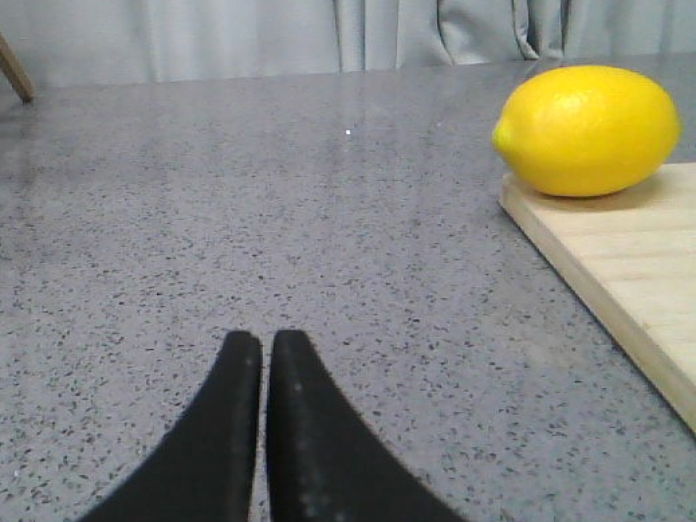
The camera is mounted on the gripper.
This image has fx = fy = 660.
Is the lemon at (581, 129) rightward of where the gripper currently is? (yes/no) Yes
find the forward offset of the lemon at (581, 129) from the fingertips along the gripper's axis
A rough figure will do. 20 cm
